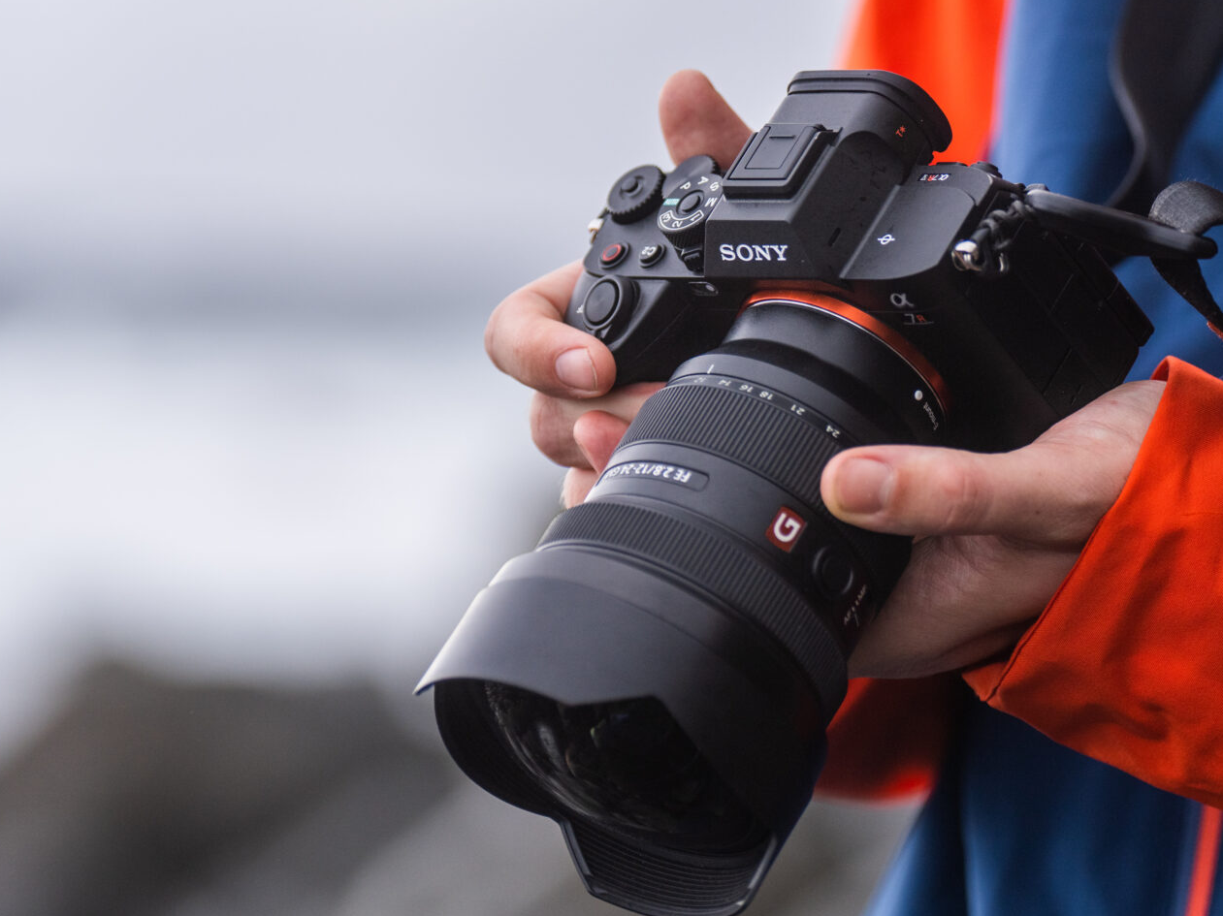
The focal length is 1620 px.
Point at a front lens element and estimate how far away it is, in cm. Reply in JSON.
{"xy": [623, 769], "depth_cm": 35.8}
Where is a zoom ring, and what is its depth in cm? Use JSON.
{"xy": [714, 576], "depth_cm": 36.0}
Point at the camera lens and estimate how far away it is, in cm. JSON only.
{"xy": [693, 616], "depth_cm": 35.2}
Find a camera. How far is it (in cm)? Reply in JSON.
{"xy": [734, 458], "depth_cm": 38.0}
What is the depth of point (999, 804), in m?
0.456
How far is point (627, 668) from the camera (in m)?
0.336
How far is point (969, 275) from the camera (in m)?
0.393
